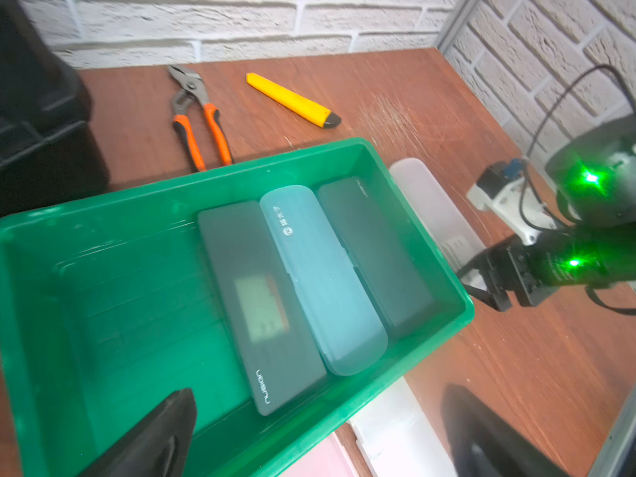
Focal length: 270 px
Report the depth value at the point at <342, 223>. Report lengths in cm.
33.3 cm
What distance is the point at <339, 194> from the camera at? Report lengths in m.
0.351 m
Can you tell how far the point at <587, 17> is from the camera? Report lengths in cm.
47.7 cm
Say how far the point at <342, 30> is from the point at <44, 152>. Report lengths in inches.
20.1 in
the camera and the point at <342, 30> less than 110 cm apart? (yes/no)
yes
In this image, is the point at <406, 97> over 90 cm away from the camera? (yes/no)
no
